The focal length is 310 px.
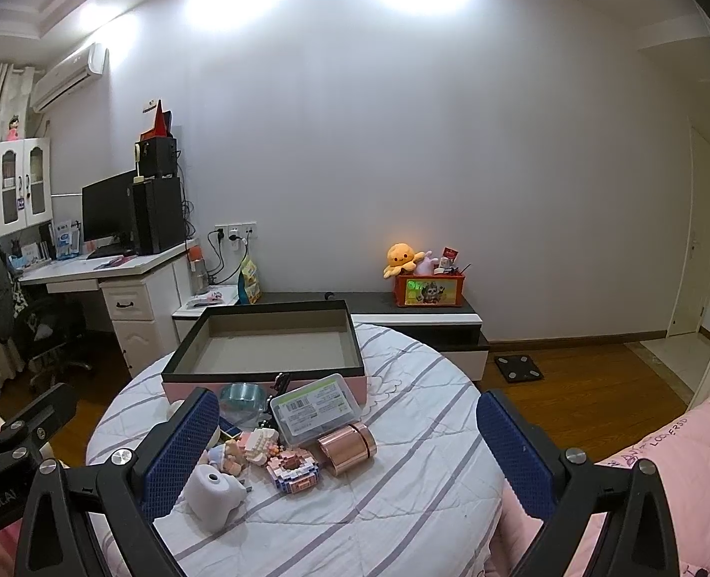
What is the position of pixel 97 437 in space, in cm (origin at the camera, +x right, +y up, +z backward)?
(-35.3, -19.9, -27.4)

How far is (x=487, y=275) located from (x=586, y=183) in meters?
0.935

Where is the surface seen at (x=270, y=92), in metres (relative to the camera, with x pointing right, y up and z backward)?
(-0.426, 1.027, -1.334)

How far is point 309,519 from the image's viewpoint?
0.744 ft

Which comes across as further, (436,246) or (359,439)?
(436,246)

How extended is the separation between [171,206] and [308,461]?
1.523m

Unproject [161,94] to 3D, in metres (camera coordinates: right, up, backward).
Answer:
(-1.120, 1.170, -1.287)

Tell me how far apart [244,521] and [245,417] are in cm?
16.2

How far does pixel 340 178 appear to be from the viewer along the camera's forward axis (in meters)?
1.493

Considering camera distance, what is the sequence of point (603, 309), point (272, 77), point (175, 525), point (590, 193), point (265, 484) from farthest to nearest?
1. point (603, 309)
2. point (590, 193)
3. point (272, 77)
4. point (265, 484)
5. point (175, 525)

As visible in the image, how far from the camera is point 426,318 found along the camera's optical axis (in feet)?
4.480

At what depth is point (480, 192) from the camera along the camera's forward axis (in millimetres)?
1503

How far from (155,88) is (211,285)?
130.3 cm

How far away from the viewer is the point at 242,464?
0.286 m

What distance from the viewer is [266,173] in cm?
147.6

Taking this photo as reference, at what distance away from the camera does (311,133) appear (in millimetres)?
1413

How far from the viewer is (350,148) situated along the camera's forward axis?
1.442 metres

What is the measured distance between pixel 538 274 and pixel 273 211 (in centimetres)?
157.1

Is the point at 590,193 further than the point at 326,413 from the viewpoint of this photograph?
Yes

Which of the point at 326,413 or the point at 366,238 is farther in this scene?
the point at 366,238

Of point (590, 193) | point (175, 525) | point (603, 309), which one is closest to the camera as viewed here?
point (175, 525)

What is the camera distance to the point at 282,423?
0.981 ft

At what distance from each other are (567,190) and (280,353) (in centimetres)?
184.9
